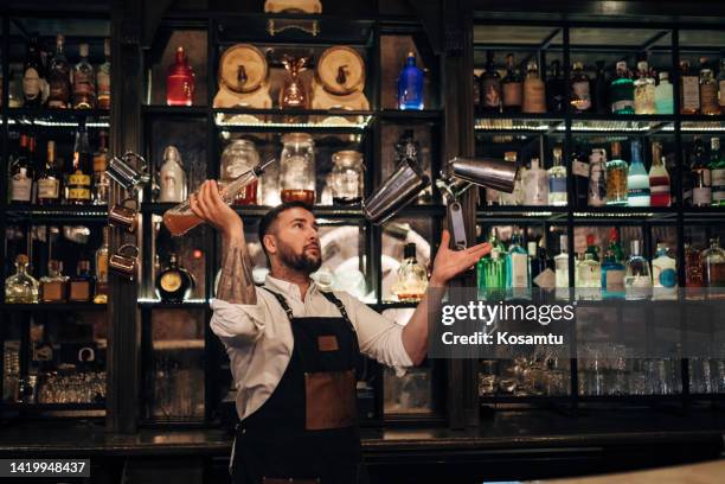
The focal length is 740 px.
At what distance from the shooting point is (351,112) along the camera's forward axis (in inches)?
123

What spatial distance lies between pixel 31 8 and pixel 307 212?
1605 millimetres

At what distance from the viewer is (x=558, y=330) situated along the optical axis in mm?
3438

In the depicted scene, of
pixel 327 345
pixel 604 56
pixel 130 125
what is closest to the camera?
pixel 327 345

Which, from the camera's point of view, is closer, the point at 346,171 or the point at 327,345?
the point at 327,345

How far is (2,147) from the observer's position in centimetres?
313

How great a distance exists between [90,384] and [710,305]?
9.22 feet

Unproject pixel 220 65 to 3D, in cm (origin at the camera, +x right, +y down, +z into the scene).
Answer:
(-61, -75, 318)

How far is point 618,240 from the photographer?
3674 millimetres

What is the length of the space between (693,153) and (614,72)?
580 mm

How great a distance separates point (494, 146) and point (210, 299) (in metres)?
1.62

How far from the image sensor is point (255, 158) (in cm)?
329

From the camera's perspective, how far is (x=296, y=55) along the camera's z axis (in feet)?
11.4

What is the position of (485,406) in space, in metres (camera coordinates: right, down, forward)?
(0.54, 0.73, 3.29)

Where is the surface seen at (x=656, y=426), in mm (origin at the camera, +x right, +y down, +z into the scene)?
(1222, 765, 3078)

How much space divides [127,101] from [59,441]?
1375 mm

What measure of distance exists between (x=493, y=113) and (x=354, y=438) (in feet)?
5.24

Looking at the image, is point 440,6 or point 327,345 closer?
point 327,345

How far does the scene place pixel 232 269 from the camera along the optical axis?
230 cm

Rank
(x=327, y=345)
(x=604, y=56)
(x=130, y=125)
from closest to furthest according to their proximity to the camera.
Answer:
(x=327, y=345) < (x=130, y=125) < (x=604, y=56)

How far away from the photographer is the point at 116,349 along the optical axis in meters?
3.00

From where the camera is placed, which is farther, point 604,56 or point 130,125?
point 604,56

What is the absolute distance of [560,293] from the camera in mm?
3395
